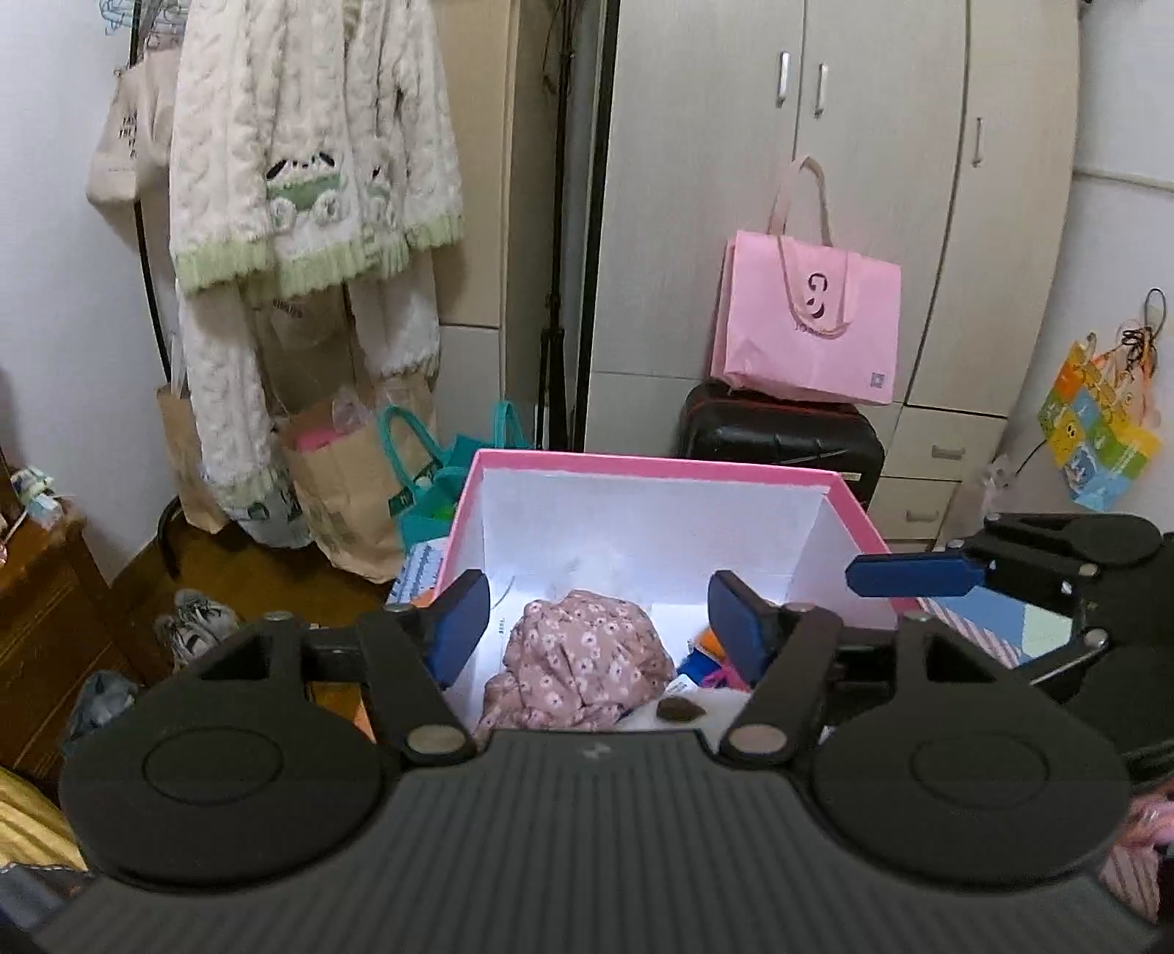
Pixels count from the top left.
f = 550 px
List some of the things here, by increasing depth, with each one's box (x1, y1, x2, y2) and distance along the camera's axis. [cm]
1. pink white box: [438, 450, 913, 728]; 30.7 cm
2. white knit cardigan: [170, 0, 462, 300]; 56.1 cm
3. beige wardrobe: [575, 0, 1078, 542]; 73.1 cm
4. pink tote bag: [711, 156, 900, 404]; 83.6 cm
5. gray sneaker: [153, 615, 219, 669]; 84.4 cm
6. black suitcase: [678, 380, 884, 507]; 86.7 cm
7. brown paper bag: [280, 374, 435, 583]; 87.5 cm
8. gray sneaker: [175, 589, 241, 642]; 91.6 cm
9. teal bag: [380, 401, 531, 551]; 94.0 cm
10. brown paper bag: [157, 386, 230, 534]; 101.9 cm
11. beige wardrobe: [433, 0, 556, 440]; 105.4 cm

